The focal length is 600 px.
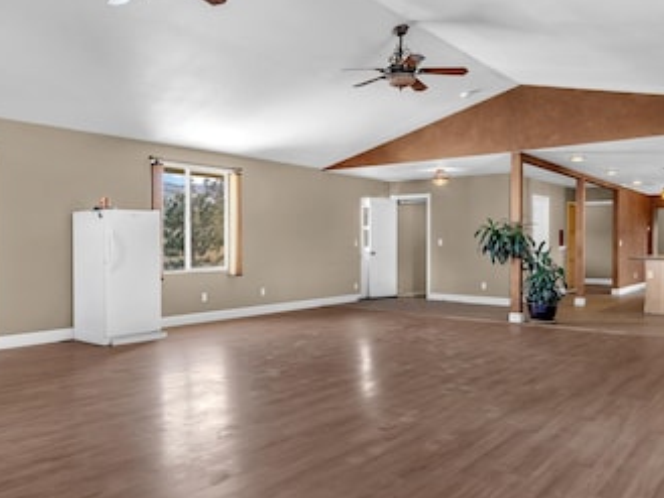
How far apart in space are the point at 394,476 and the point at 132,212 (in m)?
4.63

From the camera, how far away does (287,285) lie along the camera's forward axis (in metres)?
9.89

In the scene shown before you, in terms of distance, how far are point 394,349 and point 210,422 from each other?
3043 millimetres

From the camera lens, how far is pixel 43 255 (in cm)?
649

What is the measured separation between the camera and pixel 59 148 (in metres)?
6.66

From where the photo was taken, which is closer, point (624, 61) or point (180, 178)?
point (624, 61)

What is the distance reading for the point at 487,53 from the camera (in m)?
6.63

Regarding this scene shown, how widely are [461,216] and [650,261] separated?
10.2 ft

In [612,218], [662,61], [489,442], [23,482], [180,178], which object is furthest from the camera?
[612,218]

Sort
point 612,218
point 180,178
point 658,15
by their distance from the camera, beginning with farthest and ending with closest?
1. point 612,218
2. point 180,178
3. point 658,15

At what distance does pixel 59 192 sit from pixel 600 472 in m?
5.95

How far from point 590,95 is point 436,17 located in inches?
140

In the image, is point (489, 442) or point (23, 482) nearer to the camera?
point (23, 482)

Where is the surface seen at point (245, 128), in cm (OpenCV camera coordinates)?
(-115, -157, 781)

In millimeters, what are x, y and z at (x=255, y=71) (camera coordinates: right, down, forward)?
(-825, -1865, 6330)

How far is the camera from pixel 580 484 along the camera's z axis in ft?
9.44

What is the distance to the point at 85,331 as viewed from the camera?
21.7ft

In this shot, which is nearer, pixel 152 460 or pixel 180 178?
pixel 152 460

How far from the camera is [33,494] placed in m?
2.56

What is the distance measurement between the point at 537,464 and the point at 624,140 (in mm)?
5893

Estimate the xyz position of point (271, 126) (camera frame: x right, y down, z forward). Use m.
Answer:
(-0.82, -1.62, 7.96)

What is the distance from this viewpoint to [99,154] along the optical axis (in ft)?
23.2

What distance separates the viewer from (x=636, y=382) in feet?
16.7
